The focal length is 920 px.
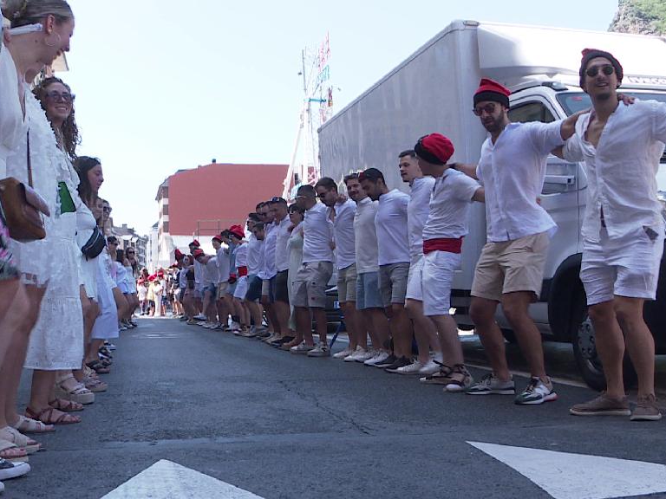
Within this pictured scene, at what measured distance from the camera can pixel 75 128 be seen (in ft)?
18.5

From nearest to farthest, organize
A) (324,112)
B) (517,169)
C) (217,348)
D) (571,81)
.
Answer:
(517,169) → (571,81) → (217,348) → (324,112)

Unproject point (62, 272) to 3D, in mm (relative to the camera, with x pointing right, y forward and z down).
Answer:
(-1339, 4549, 114)

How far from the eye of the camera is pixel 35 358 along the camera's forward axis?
4705 mm

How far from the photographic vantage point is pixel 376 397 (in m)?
6.34

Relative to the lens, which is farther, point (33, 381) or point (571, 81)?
point (571, 81)

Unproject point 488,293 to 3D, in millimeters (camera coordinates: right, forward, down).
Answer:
(1059, 6255, 298)

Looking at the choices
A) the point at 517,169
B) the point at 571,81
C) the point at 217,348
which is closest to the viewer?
the point at 517,169

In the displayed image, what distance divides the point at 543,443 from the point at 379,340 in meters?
5.61

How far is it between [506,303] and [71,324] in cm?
279

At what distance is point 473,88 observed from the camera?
8.05m

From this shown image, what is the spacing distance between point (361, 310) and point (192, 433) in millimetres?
5439

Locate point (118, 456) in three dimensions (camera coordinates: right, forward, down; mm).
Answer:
(-910, 3889, 880)

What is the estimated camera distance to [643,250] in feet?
16.1

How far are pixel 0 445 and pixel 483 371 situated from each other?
18.2 ft

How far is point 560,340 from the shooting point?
6.77m

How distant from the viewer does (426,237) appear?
24.3 feet

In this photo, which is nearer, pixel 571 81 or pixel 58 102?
pixel 58 102

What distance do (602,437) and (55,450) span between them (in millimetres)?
2486

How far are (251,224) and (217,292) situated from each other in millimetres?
5955

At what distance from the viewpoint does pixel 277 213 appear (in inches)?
533

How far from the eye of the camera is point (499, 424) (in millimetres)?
4875

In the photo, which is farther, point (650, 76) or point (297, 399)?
point (650, 76)
